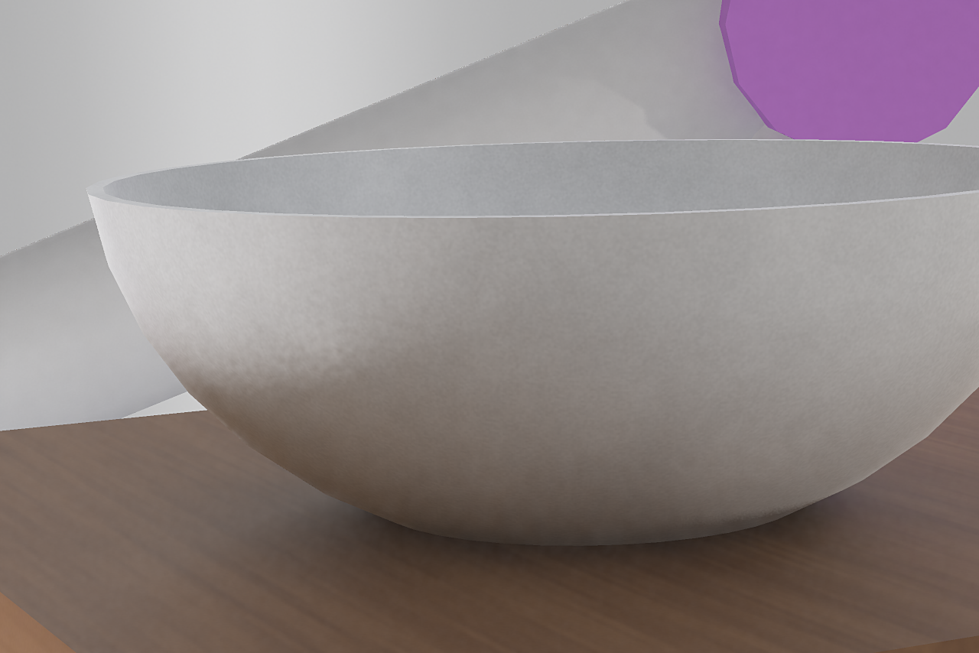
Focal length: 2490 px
Range to the bowl at (565, 323)?
approximately 0.380 meters
Range to the spot at pixel (570, 297)?
approximately 0.378 meters
Range to the spot at pixel (580, 622)?
approximately 0.380 meters
Range to the spot at pixel (937, 125)?
approximately 0.946 meters
